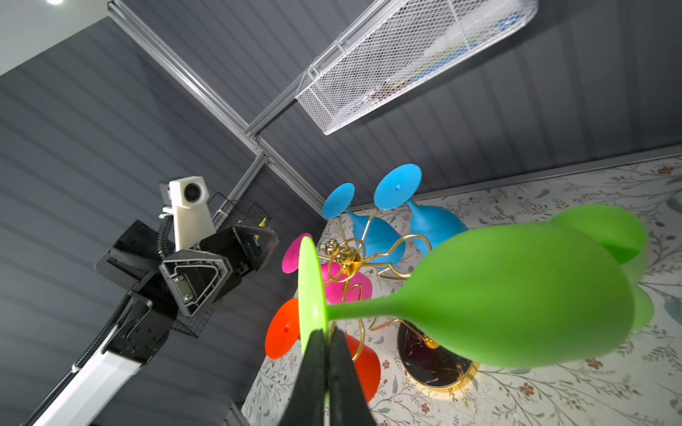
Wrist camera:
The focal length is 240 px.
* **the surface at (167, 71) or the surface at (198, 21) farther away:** the surface at (167, 71)
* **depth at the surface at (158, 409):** 66 centimetres
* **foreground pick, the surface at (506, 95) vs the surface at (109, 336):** the surface at (109, 336)
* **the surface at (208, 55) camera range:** 71 centimetres
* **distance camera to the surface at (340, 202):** 42 centimetres
